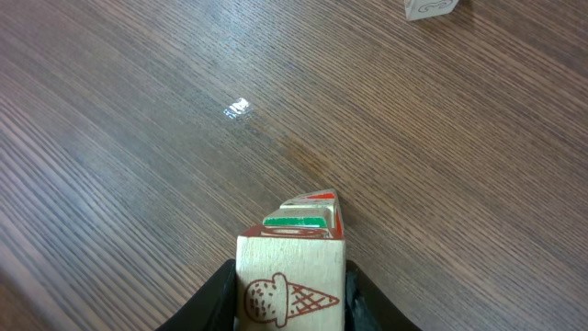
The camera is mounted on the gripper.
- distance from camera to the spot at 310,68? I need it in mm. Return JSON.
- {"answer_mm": 224}
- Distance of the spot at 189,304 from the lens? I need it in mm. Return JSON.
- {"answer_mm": 65}
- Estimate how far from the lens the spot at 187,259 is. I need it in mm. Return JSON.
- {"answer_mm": 244}
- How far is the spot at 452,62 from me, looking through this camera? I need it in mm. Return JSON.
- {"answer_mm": 204}
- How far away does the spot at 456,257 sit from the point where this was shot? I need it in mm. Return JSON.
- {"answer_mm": 204}
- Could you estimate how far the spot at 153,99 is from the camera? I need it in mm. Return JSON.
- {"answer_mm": 250}
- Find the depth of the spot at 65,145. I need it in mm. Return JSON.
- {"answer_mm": 268}
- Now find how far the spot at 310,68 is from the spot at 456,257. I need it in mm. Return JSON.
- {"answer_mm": 170}
